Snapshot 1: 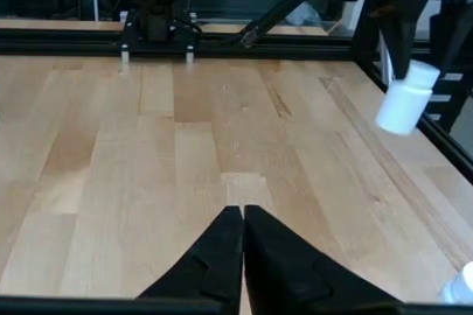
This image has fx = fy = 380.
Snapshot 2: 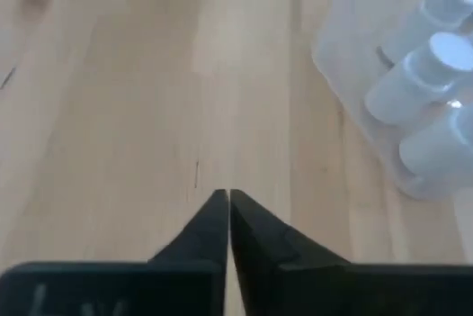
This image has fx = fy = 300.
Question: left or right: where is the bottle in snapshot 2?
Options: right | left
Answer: right

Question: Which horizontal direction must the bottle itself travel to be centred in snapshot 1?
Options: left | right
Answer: left

